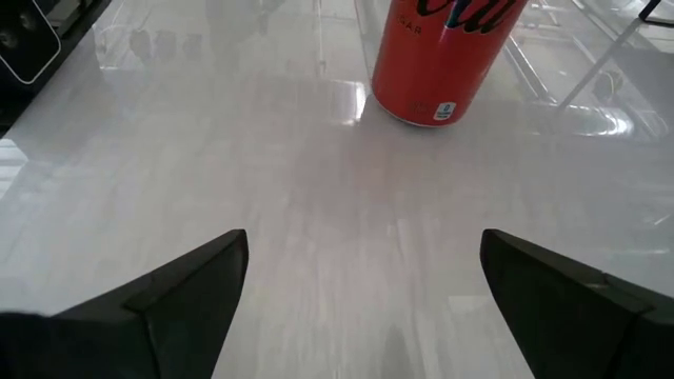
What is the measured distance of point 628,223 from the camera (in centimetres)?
19.9

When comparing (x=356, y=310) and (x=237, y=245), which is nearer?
(x=237, y=245)

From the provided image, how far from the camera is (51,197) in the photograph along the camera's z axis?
0.165 metres

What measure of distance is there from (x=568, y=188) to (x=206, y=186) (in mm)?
213

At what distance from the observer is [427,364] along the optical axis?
14.0 centimetres

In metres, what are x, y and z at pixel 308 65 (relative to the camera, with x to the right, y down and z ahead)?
(-0.021, -0.092, 0.252)

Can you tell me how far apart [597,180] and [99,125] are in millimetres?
306

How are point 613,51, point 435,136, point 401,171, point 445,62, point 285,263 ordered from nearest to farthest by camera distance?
1. point 285,263
2. point 445,62
3. point 401,171
4. point 435,136
5. point 613,51

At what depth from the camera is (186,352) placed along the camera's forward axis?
0.229 ft

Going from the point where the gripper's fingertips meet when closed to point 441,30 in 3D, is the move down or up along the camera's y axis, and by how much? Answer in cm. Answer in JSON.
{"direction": "up", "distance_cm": 9.9}

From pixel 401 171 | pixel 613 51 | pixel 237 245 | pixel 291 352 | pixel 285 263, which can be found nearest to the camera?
pixel 237 245

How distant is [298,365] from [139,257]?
0.279 ft

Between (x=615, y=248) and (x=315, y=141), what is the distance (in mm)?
179

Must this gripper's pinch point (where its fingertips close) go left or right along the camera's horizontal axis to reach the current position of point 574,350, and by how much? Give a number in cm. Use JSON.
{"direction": "right", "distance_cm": 4.0}

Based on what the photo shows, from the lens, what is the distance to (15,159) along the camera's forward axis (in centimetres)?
17.5

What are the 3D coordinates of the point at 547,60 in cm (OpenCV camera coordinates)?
(18.6, -11.5, 29.9)

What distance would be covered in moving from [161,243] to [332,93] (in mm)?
144

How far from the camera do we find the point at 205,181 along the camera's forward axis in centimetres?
18.1

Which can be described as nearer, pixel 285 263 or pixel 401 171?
pixel 285 263

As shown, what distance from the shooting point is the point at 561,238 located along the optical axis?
18.7 cm

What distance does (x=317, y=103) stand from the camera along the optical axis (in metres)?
0.229

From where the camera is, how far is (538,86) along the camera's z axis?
0.273 meters

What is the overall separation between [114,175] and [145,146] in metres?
0.023

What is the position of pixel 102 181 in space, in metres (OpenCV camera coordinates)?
(-0.120, -0.004, 0.173)

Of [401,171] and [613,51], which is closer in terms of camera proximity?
[401,171]

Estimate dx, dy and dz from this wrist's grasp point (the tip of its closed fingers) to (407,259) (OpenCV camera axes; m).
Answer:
(0.024, 0.016, 0.059)

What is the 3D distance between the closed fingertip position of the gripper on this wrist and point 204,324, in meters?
0.053
